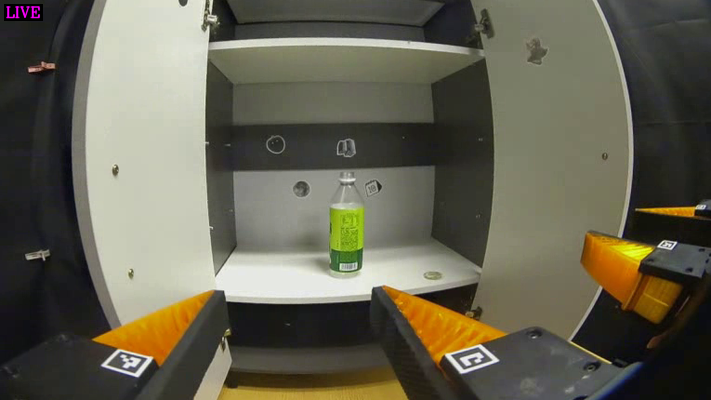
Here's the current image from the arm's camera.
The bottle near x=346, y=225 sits 52.0 centimetres from the camera.
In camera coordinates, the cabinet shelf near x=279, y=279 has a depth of 51.3 centimetres.
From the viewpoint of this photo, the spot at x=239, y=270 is 52.9 centimetres away.
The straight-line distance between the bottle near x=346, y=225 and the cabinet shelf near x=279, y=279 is 16.2 centimetres.
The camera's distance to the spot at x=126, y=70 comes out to 15.9 centimetres.
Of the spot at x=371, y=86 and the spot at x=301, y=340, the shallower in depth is the spot at x=301, y=340.
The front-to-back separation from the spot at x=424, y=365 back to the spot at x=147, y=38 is 8.9 centimetres.
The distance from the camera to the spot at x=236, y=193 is 65.3 centimetres.
